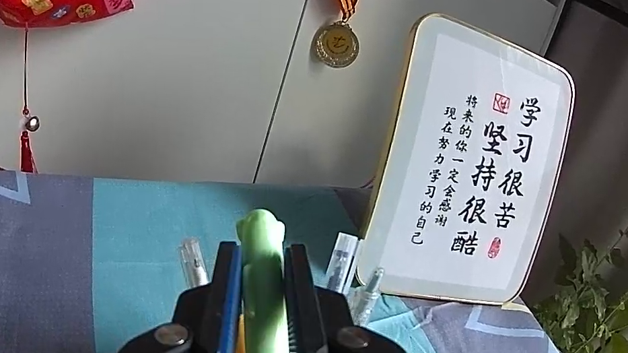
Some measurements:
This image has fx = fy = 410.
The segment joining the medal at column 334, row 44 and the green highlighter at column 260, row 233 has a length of 0.49 m.
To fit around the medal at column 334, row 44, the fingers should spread 0.06 m.
